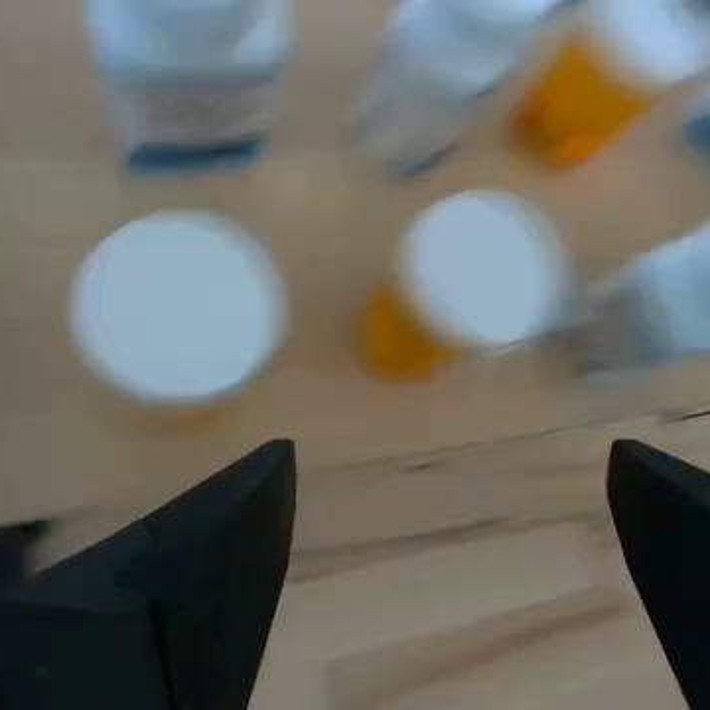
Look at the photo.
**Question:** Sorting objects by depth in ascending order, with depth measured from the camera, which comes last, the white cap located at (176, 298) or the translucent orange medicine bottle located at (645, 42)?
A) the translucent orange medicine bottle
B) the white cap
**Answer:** A

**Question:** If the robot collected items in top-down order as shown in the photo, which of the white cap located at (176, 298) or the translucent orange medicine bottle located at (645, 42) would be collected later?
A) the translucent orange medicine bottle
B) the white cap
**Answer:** B

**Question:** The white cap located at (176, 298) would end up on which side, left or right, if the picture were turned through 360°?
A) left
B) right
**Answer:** A

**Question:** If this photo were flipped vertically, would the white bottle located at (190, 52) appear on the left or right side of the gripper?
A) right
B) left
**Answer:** B

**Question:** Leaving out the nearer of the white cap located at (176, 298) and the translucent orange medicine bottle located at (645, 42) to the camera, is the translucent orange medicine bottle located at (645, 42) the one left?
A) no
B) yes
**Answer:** B

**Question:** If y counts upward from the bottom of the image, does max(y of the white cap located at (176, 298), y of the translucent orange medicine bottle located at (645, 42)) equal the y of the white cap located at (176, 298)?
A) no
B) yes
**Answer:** A

